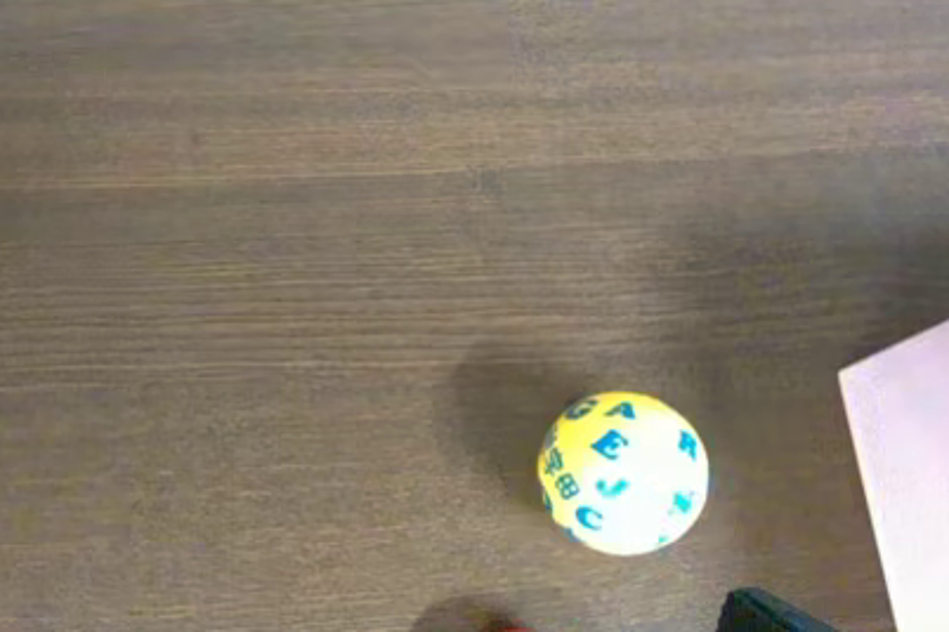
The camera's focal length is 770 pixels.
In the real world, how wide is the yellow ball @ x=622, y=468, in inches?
about 2.5 in
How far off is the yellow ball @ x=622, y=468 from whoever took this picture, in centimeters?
about 29.0 cm
